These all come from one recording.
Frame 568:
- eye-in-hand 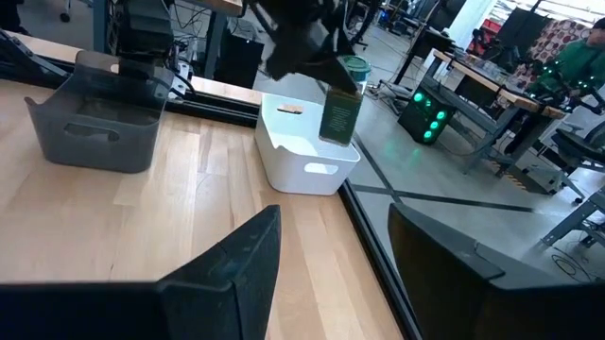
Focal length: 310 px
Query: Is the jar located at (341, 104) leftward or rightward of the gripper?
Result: right
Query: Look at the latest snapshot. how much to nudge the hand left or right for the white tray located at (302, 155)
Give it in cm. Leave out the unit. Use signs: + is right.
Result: -1.0
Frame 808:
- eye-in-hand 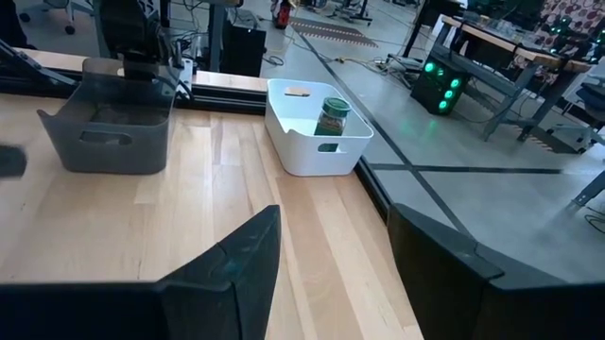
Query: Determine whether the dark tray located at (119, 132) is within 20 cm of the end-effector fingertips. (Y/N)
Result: N
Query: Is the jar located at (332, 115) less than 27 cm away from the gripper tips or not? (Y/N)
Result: N
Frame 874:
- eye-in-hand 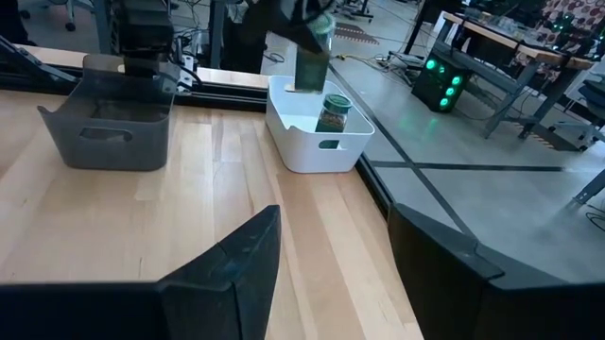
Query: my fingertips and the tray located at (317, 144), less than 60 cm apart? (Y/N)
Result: Y
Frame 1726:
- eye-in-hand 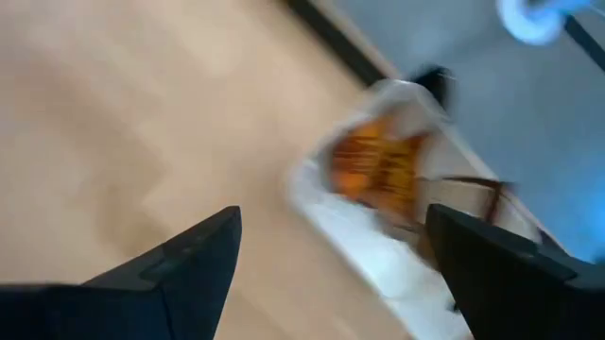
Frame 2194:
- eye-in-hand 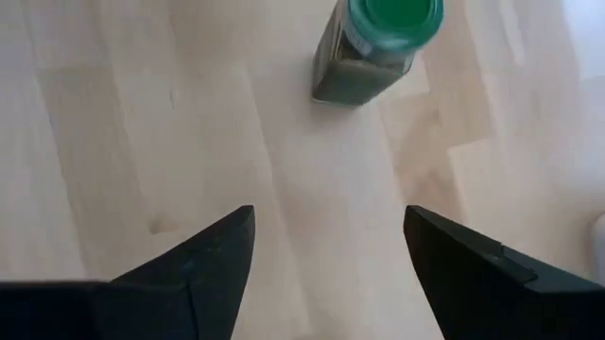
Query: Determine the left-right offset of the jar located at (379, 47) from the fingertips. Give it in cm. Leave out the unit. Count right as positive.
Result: +2.4
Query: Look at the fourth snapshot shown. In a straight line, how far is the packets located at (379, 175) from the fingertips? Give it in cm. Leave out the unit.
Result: 12.5
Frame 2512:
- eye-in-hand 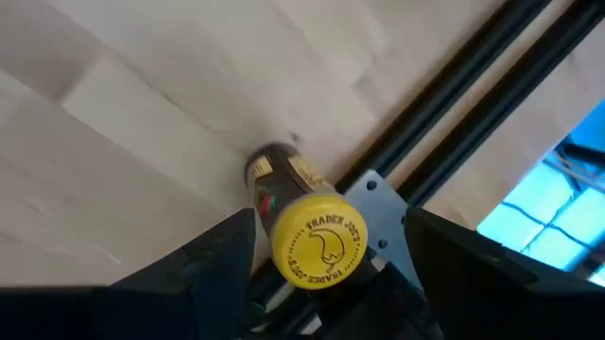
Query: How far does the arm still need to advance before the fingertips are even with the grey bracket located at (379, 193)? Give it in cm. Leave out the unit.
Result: 14.0
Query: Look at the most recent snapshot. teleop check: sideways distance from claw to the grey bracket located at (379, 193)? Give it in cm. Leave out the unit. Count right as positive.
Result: +5.7
